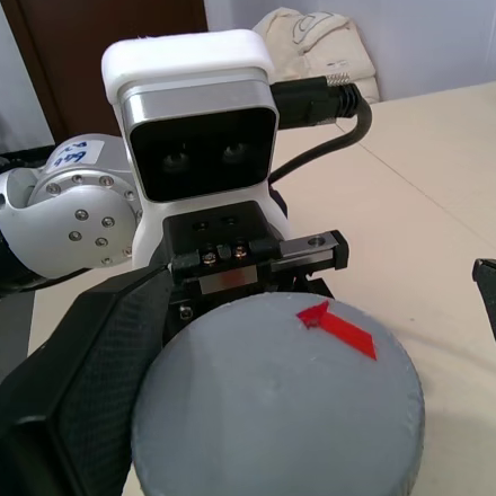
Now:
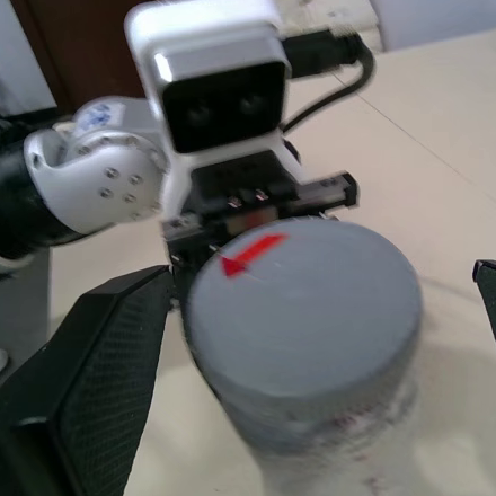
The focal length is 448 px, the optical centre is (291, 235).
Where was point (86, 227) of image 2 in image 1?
[54, 272]
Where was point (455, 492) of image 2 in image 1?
out of view
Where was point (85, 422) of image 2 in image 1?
on the gripper
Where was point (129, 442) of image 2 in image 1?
on the gripper
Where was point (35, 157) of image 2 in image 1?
out of view
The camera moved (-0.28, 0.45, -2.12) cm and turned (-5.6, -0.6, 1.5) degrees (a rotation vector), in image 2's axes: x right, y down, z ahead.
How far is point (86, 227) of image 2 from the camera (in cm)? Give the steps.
Same point in image 1: (54, 272)
Lens distortion: small
With the camera's turn undone = (54, 272) rotated by (5.6, 0.6, -1.5) degrees = (61, 234)
Disparity in x = 61 - 86 = -25 px
Pixels from centre = 61 - 291 = -230 px
Depth = (focal length * move right - pixels from centre * move ahead) / disparity = (448 * (-0.28) - (-230) * (-2.12)) / (-25) = (-125.44 - 487.6) / (-25) = -613.04 / (-25) = 24.5 cm
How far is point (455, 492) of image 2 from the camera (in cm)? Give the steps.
Same point in image 1: out of view, so can't triangulate
Depth ≈ 23.2 cm
